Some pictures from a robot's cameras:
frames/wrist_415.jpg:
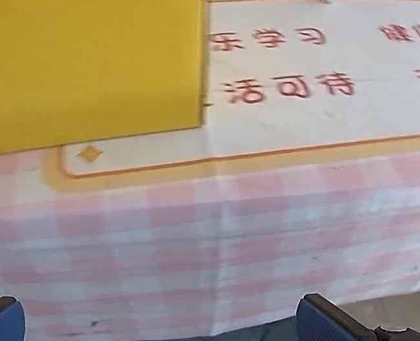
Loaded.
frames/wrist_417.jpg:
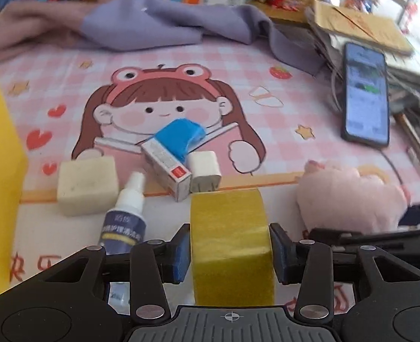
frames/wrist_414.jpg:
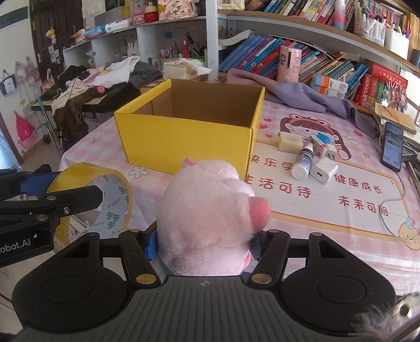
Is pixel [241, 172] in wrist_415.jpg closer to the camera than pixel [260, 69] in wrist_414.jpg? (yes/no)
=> yes
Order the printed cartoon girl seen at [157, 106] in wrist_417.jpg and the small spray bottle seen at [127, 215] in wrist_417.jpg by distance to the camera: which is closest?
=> small spray bottle
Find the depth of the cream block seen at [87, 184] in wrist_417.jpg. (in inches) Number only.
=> 8.5
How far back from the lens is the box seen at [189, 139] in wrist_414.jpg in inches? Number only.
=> 11.5
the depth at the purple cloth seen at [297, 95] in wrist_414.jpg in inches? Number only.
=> 22.4
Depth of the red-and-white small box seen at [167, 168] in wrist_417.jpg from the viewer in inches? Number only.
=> 9.3
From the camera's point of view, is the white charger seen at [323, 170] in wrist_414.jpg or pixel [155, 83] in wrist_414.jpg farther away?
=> pixel [155, 83] in wrist_414.jpg
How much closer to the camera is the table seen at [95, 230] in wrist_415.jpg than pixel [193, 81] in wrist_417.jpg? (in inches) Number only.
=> 3.9
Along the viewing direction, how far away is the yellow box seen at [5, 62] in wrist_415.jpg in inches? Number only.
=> 9.4
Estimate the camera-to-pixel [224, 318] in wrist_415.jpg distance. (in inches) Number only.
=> 15.4
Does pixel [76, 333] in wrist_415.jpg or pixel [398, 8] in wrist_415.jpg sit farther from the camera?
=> pixel [398, 8] in wrist_415.jpg
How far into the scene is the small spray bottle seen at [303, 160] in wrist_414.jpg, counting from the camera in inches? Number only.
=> 13.2
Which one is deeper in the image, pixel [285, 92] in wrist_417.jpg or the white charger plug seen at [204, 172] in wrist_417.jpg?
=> pixel [285, 92] in wrist_417.jpg
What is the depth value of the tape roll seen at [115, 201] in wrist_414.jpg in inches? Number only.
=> 9.4
